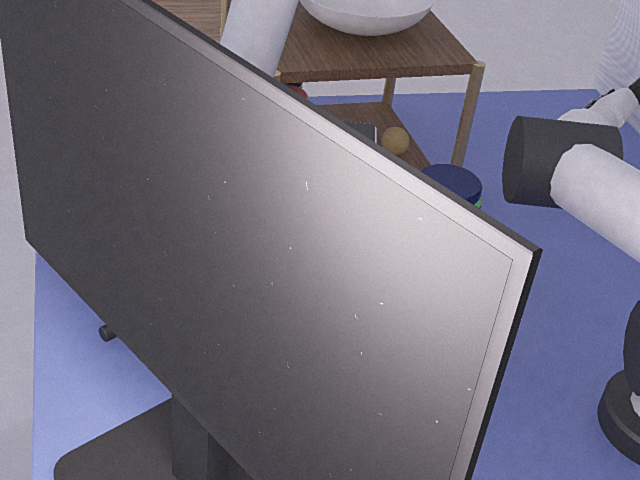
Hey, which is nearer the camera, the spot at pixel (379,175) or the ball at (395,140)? the spot at pixel (379,175)
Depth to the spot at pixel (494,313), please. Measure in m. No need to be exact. 0.44 m
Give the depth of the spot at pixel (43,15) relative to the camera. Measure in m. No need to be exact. 0.70 m
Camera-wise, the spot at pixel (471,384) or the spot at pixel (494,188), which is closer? the spot at pixel (471,384)
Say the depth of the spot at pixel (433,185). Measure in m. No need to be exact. 0.44 m
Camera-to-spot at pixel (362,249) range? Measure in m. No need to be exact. 0.50 m
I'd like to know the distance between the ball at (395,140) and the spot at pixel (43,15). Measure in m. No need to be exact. 0.71 m
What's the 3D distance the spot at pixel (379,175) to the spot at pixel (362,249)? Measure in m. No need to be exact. 0.05 m
